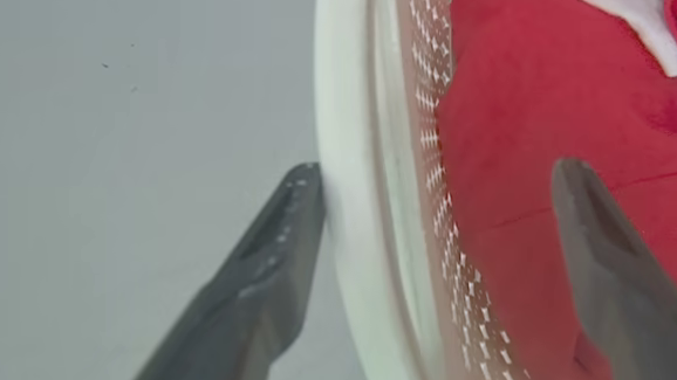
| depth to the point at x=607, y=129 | 0.209 metres |
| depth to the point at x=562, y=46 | 0.219 metres |
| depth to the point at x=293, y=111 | 0.315 metres |
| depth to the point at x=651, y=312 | 0.063 metres |
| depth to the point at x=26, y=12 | 0.353 metres |
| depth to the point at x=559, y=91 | 0.220 metres |
